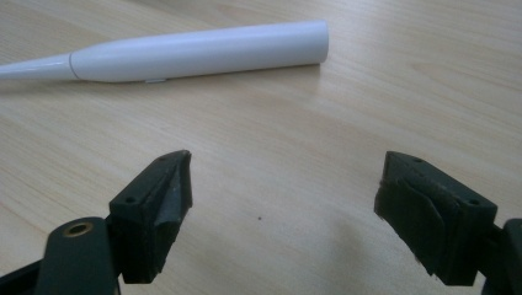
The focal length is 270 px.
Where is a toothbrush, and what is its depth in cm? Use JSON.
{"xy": [197, 52], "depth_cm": 15.4}
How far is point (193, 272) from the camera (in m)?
0.116
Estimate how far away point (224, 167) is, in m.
0.139
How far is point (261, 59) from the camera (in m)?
0.160
